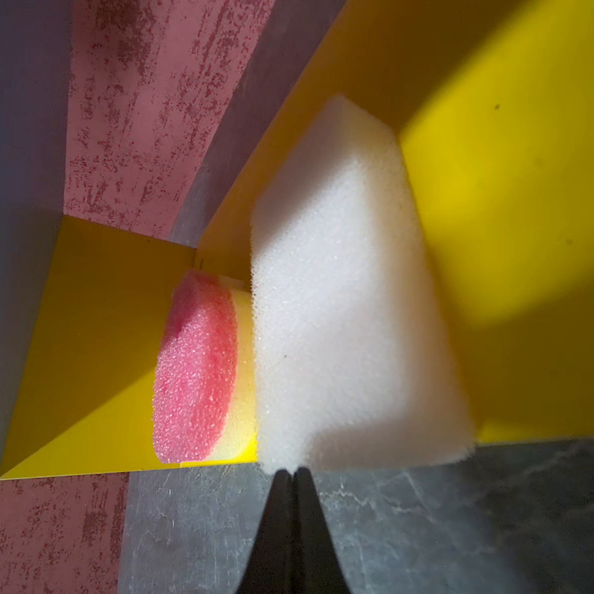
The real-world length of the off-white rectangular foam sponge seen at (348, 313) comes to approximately 10.6 cm.
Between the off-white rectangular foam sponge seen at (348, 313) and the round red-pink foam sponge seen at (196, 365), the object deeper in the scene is the round red-pink foam sponge.
